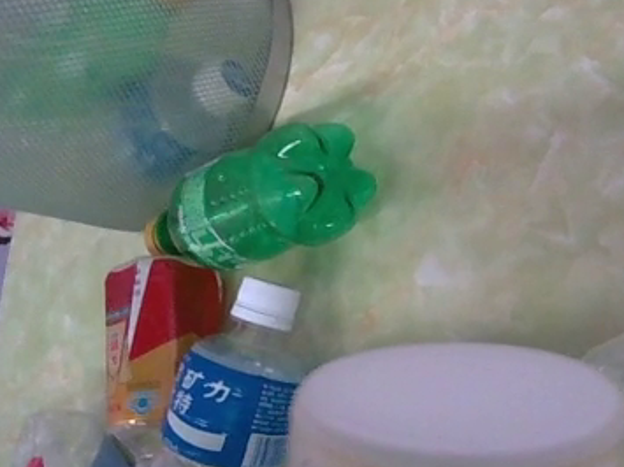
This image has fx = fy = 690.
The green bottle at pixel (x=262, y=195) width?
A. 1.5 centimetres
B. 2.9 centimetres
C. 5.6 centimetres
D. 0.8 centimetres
C.

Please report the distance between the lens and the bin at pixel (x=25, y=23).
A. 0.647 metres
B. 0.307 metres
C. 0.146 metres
B.

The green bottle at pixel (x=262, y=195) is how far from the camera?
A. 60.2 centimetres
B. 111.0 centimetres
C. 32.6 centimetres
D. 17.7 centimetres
C.

